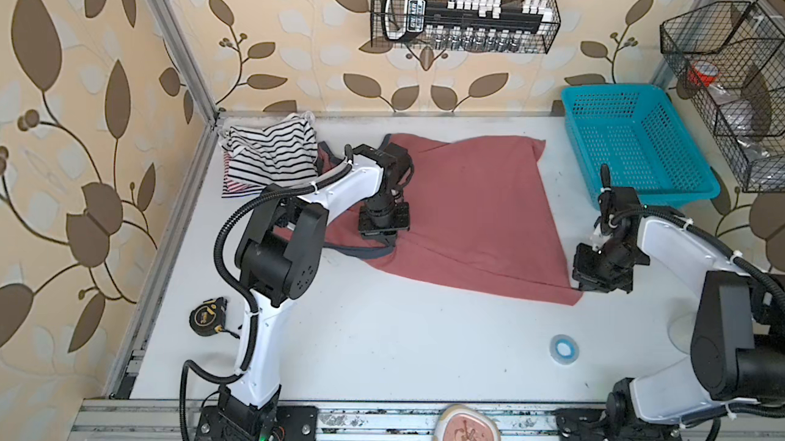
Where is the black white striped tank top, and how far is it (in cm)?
(263, 157), 105.0 cm
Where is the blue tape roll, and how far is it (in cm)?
(564, 351), 84.2 cm
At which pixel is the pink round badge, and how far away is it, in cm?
(466, 439), 72.1 cm
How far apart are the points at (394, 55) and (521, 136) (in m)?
0.391
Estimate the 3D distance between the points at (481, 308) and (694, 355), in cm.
43.7
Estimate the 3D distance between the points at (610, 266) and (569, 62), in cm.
57.0
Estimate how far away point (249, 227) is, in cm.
57.8
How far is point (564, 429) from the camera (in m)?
0.754
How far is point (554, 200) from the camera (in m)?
1.055
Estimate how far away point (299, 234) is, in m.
0.557
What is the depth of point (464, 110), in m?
1.261
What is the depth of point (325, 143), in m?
1.148
